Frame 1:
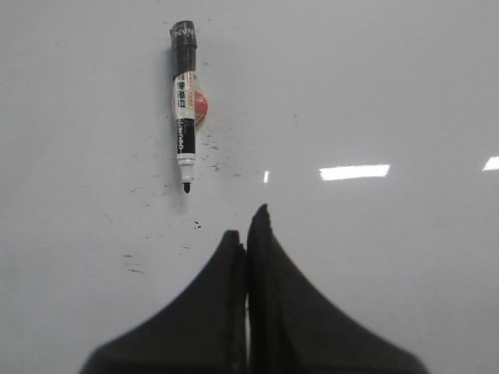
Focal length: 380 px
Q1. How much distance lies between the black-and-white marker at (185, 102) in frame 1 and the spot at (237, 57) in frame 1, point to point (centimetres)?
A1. My estimate is 6.9 cm.

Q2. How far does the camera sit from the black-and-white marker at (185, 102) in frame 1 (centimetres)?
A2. That's 30.5 cm.

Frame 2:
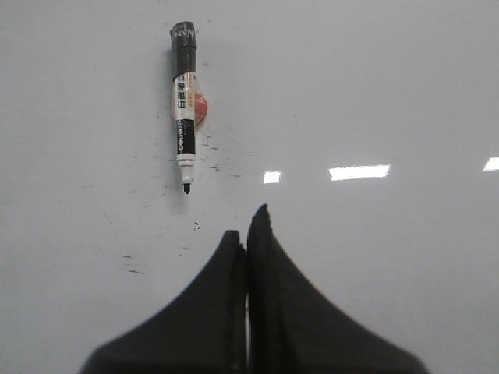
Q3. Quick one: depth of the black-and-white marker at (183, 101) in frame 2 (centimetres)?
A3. The black-and-white marker at (183, 101) in frame 2 sits about 30.6 cm away.

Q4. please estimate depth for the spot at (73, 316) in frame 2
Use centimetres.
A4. Estimated at 31.1 cm.

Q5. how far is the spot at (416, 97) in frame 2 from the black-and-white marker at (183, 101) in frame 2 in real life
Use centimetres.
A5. ~20.3 cm

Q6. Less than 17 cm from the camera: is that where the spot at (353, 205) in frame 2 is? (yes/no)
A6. no

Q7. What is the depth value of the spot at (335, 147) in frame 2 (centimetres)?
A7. Depth: 33.1 cm.

